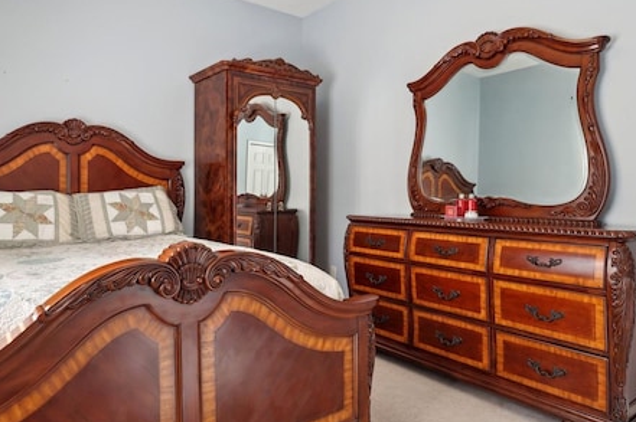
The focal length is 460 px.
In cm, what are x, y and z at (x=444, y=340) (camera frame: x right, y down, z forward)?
(67, 70, 258)

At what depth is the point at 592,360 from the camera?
2053mm

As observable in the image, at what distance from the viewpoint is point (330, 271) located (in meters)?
3.96

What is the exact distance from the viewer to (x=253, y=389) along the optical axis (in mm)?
1492

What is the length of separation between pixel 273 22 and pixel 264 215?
1.80m

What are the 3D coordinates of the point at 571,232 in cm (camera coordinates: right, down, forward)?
(108, 9, 208)

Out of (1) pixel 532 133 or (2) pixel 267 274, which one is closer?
(2) pixel 267 274

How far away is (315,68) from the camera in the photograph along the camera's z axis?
13.5 feet

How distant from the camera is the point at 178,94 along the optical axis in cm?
341

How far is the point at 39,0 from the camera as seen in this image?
2.78 metres

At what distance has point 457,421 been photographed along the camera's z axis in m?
2.24

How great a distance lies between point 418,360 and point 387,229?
30.2 inches

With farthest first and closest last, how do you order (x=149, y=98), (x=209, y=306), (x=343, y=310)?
(x=149, y=98), (x=343, y=310), (x=209, y=306)

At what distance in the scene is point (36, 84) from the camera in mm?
2782

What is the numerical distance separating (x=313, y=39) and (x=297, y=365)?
3.26 meters

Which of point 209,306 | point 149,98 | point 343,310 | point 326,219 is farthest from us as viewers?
point 326,219

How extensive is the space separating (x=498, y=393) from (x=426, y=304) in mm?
543

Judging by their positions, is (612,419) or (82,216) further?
(82,216)

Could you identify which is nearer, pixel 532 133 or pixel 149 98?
pixel 532 133

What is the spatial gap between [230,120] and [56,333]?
89.9 inches

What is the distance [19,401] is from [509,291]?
6.71 ft

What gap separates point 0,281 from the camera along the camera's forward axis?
57.6 inches

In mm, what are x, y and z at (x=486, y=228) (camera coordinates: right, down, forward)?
(829, 83, 2380)
